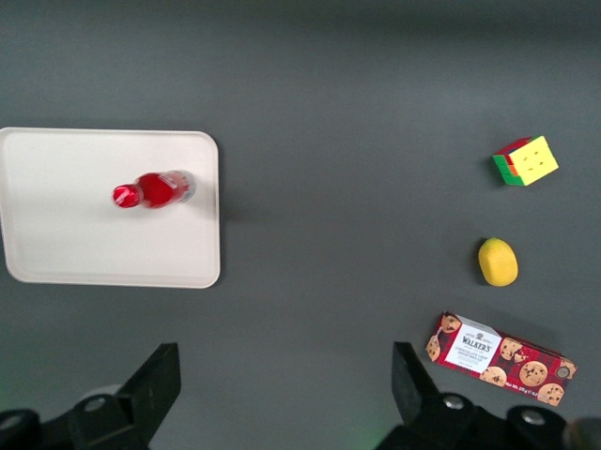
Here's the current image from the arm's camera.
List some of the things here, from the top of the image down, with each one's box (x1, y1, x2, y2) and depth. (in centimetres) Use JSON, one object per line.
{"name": "white tray", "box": [0, 128, 220, 288], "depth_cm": 62.4}
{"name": "rubik's cube", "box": [492, 136, 559, 186], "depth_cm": 54.5}
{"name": "red bottle", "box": [113, 171, 195, 209], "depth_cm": 47.7}
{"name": "yellow lemon", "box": [478, 237, 518, 287], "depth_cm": 58.3}
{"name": "red cookie box", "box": [426, 312, 578, 406], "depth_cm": 61.9}

